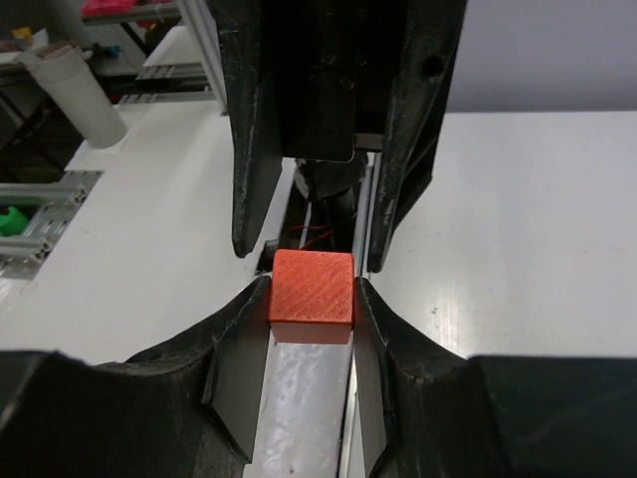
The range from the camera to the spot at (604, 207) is 0.533 meters.
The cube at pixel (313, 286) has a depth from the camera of 0.140 meters.
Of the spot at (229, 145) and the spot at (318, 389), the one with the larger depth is the spot at (229, 145).
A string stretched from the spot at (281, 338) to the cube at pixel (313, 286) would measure 0.027 meters.
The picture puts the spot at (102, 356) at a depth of 0.504 meters.
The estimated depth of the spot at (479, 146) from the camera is 0.636 meters.
